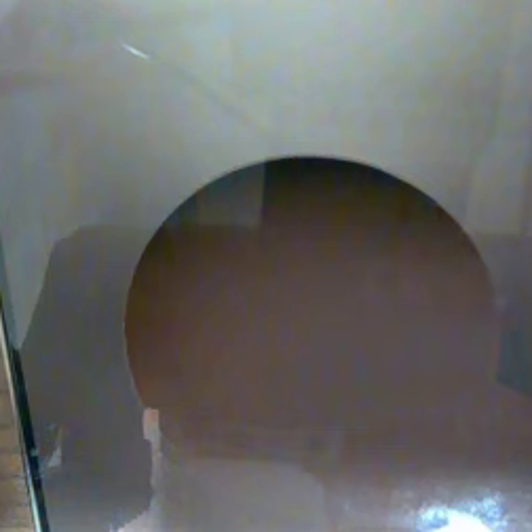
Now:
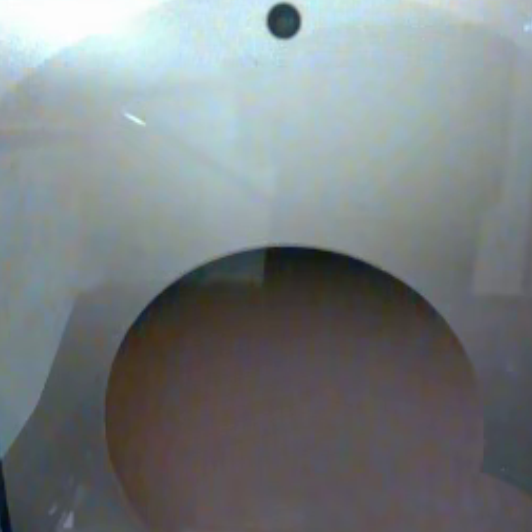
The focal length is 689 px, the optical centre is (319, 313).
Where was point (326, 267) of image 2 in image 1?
[322, 180]
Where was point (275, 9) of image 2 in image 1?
out of view
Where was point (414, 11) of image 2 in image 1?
out of view
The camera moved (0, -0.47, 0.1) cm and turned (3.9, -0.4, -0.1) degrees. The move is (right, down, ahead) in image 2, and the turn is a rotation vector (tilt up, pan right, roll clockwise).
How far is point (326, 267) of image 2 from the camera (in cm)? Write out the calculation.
In image 1: (322, 180)
Lens distortion: small
Without the rotation = (322, 180) rotated by (-3.9, 0.4, 0.1) degrees = (327, 228)
Disparity in y = 228 − 267 = -39 px
Pixels from centre = 228 − 313 = -85 px
Depth = (focal length × move down − pixels from centre × move ahead) ÷ disparity = (689 × (-0.47) − (-85) × 0.1) ÷ (-39) = (-323.83 − (-8.5)) ÷ (-39) = -315.33 ÷ (-39) = 8.1 cm
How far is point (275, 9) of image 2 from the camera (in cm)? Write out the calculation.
In image 1: out of view, so can't triangulate
Depth by eye ≈ 7.3 cm
